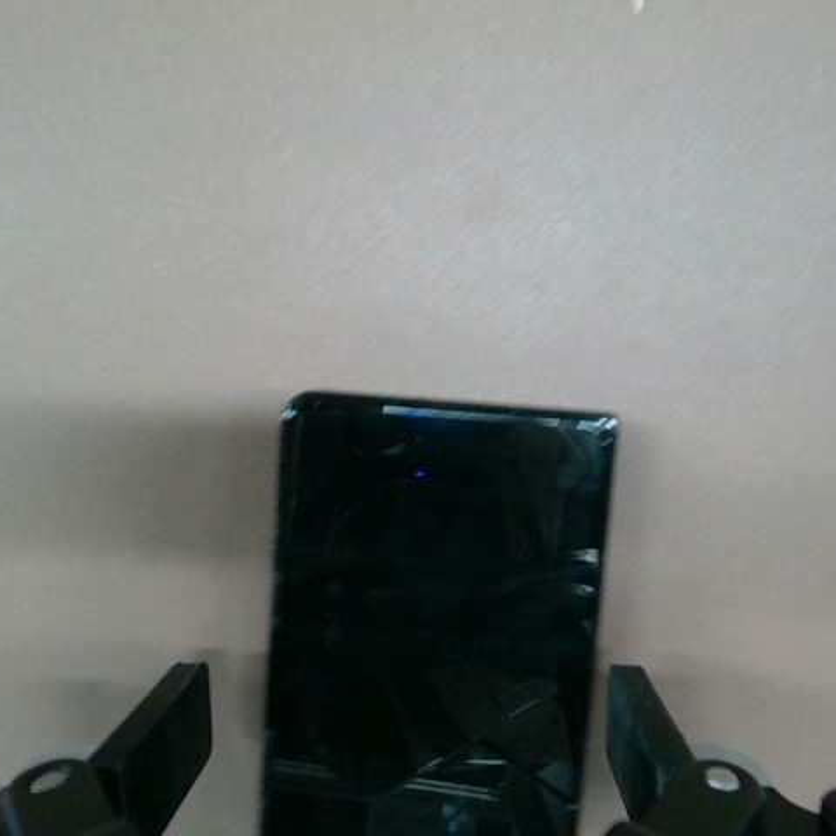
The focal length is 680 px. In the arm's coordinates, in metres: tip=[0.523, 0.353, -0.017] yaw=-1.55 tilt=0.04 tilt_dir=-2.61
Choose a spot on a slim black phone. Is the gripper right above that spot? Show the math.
Slim black phone: at (439, 540)
Where the gripper would land: (408, 680)
Gap right in the image: about 0.009 m
Gap up in the image: about 0.040 m
Image right, in the arm's axes = (cos(yaw), sin(yaw)) = (cos(-1.55), sin(-1.55)) = (0.021, -1.000)
Image up, in the arm's axes = (-sin(yaw), cos(yaw)) = (1.000, 0.021)
Move = gap right * image right + gap up * image up = 0.009 * (0.021, -1.000) + 0.040 * (1.000, 0.021) = (0.040, -0.008) m
New position = tip + move = (0.523, 0.353) + (0.040, -0.008) = (0.563, 0.345) m
Length of the move = sqrt(0.040^2 + (-0.008)^2) = 0.041 m
Lined up (within 0.02 m)? 0.041 >= 0.02, so no
